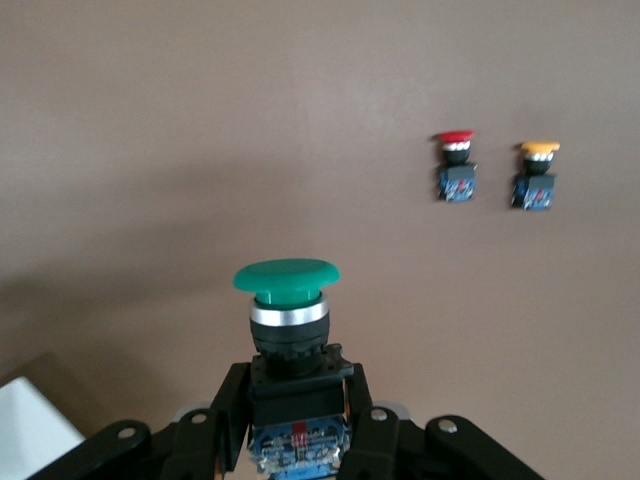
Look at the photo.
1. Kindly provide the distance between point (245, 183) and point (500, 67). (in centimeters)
31.6 centimeters
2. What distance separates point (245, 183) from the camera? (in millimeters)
439 millimeters
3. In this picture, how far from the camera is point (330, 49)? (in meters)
0.412 meters
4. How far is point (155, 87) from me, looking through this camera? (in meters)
0.405 meters
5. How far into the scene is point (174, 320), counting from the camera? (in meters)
0.472 meters
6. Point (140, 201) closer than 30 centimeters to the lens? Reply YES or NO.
NO
